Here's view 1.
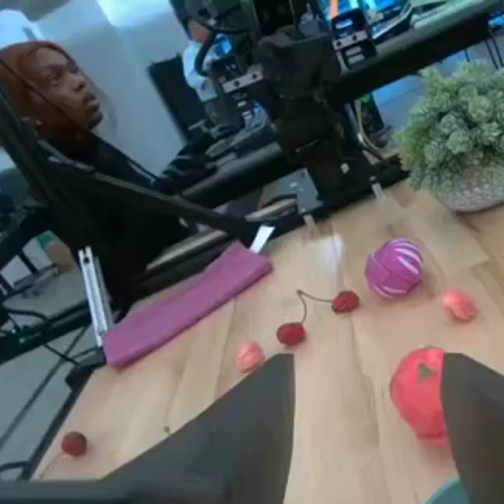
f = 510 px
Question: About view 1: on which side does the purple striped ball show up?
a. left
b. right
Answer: b

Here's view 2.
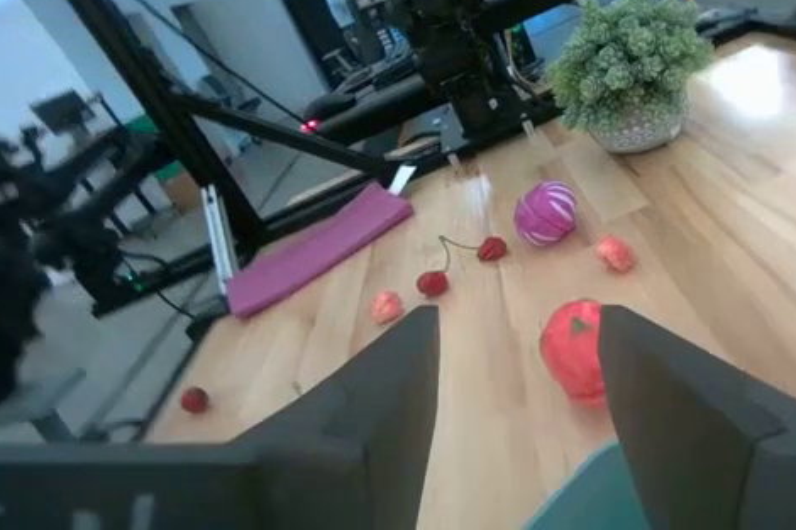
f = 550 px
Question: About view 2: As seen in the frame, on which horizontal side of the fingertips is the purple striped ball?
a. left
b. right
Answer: b

